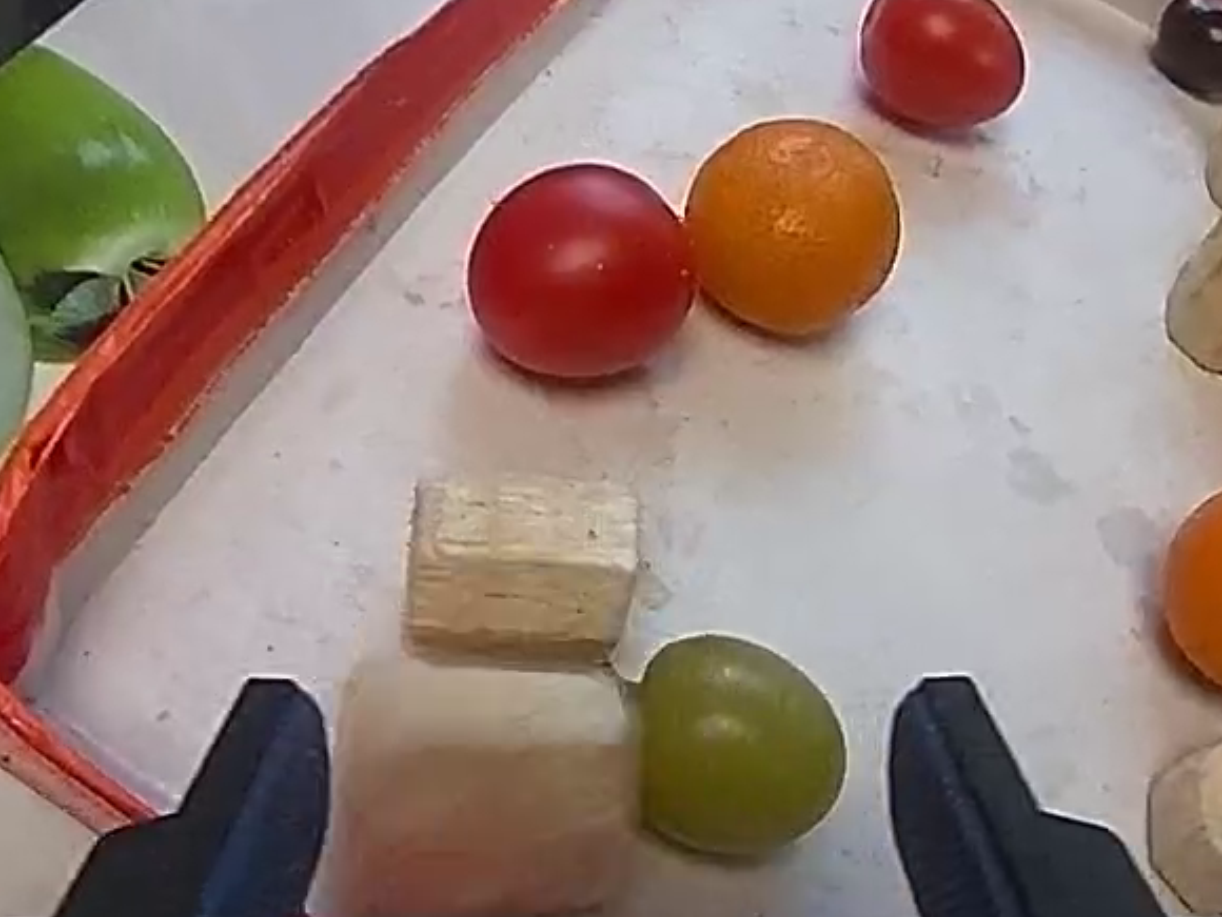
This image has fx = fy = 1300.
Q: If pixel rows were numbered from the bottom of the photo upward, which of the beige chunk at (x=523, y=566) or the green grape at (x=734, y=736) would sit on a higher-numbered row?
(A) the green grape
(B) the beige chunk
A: B
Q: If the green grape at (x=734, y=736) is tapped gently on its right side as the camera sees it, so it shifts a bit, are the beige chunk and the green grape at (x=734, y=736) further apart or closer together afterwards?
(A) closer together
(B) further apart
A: A
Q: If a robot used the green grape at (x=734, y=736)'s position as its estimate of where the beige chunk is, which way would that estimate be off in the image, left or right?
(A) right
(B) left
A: A
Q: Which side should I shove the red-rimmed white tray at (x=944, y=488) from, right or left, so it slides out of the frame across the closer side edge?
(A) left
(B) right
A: A
